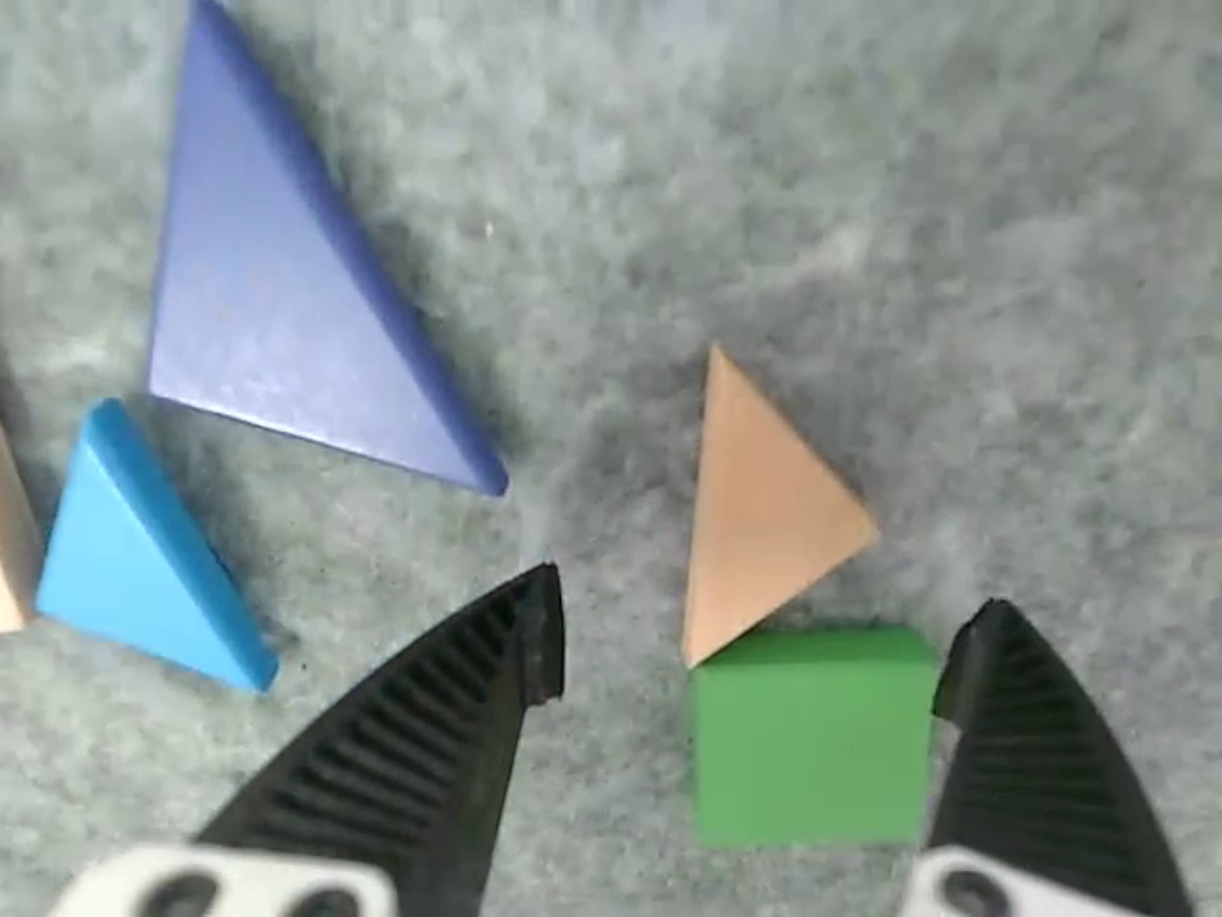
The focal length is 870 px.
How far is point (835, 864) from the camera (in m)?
0.150
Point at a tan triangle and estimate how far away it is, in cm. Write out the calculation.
Location: (762, 509)
Endpoints: (696, 505), (875, 522)
Size in the image = √((875 - 696)² + (522 - 505)²) = 180 px
True size ≈ 2.4 cm
Depth = focal length × true size / size in the image = 870 × 2.4 / 180 = 11.6 cm
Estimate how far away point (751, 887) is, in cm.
15.3
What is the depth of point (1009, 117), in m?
0.104
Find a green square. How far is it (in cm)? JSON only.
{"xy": [816, 734], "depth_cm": 13.0}
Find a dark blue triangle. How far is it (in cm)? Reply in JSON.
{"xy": [277, 308], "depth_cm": 10.9}
